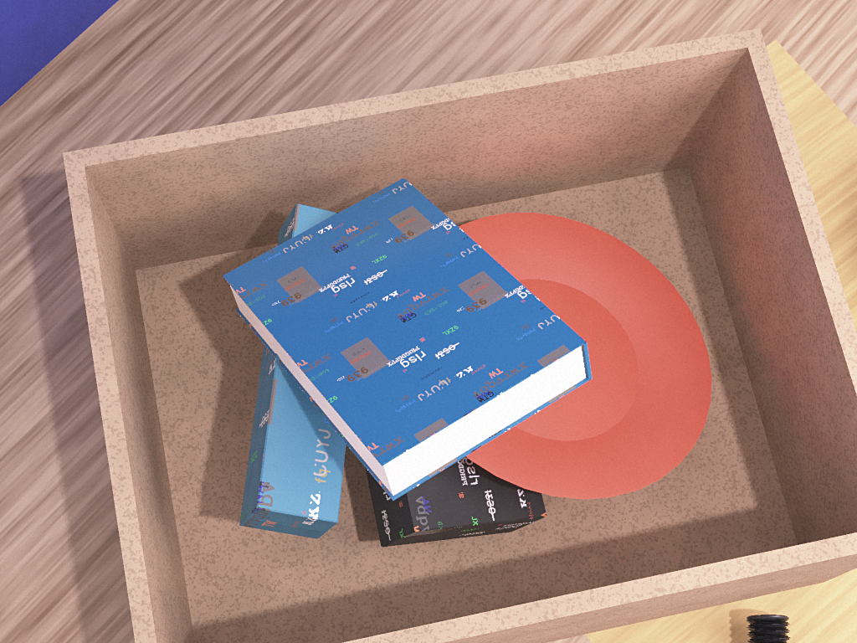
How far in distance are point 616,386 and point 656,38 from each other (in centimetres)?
27.4

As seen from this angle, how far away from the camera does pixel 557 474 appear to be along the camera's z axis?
0.820 meters

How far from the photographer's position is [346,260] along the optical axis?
2.581ft

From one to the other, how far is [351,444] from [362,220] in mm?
147

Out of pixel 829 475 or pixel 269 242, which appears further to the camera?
pixel 269 242

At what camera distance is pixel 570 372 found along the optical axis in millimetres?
721

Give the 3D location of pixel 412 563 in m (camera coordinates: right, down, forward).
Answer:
(-0.010, 0.151, 0.878)

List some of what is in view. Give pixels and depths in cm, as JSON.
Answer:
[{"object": "book", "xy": [407, 335], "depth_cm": 73.7}]

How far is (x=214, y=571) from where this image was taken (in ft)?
2.864

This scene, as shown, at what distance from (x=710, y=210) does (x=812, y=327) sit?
166 mm

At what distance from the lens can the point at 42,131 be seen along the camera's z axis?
96.3 cm

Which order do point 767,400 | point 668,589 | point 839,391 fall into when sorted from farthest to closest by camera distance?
point 767,400 > point 839,391 > point 668,589

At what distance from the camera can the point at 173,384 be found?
0.908 m

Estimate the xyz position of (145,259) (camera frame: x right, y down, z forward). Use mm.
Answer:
(-184, -40, 917)

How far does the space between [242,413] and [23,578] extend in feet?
0.549

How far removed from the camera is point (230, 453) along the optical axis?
0.896 m

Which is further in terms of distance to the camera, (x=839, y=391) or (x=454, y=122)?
(x=454, y=122)

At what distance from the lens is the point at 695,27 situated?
3.291ft
